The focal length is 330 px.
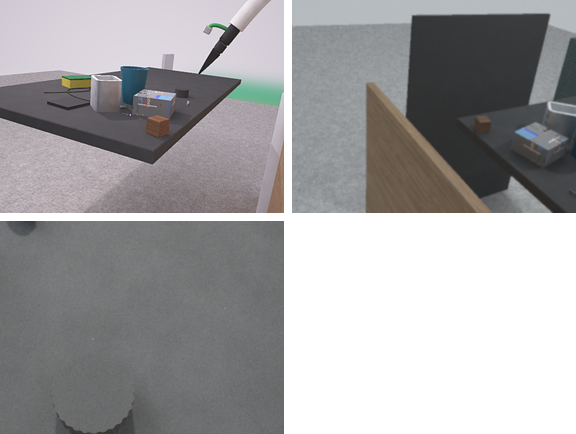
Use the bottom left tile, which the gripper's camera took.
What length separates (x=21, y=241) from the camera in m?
0.29

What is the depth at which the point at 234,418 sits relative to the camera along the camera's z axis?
0.787ft

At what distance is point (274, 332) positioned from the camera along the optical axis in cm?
27.8

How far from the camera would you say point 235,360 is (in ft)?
0.86
